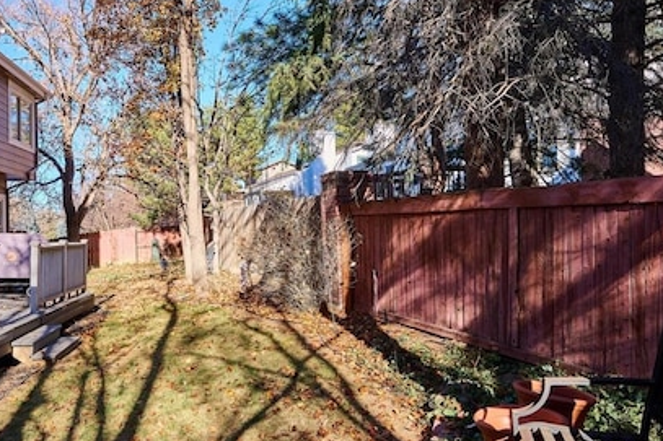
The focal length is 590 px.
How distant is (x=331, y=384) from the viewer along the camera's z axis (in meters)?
5.72

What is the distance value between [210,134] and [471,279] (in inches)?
422

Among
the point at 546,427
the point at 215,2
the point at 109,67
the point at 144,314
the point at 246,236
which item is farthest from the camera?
the point at 109,67

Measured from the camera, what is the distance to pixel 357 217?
9028 mm

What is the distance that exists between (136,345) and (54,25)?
16639 millimetres

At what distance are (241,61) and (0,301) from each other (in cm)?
780

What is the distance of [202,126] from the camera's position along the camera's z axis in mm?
15517

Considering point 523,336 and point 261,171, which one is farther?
point 261,171

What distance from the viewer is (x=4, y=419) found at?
4904mm

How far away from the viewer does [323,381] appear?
5804 millimetres

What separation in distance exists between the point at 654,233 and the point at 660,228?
0.06 metres

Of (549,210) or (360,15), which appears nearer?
(549,210)

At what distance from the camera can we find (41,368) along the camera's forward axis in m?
6.24

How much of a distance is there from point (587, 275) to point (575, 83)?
2831mm

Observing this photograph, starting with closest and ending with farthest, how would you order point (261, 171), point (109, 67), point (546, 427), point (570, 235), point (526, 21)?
point (546, 427) < point (570, 235) < point (526, 21) < point (109, 67) < point (261, 171)

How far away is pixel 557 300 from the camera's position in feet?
17.9

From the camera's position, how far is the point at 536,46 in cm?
692

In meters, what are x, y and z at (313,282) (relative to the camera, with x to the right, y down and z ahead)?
(-0.31, 1.00, 9.69)

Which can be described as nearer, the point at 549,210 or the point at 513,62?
the point at 549,210

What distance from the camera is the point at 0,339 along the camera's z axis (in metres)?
6.11

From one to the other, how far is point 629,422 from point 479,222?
2764 mm

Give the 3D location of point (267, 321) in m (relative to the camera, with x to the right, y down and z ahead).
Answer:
(-0.91, 1.41, 8.33)

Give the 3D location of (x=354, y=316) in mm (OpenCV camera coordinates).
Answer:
(316, 1431, 9048)
